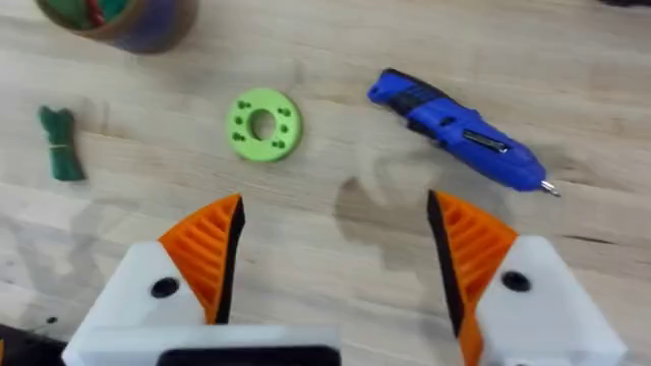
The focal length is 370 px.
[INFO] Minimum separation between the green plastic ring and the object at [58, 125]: 21.0 cm
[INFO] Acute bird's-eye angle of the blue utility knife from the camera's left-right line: 34 deg
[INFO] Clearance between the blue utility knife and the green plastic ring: 8.3 cm
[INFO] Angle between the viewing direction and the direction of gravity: 9 deg
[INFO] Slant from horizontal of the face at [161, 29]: 82 deg
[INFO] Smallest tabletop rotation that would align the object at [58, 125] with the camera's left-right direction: 74 deg
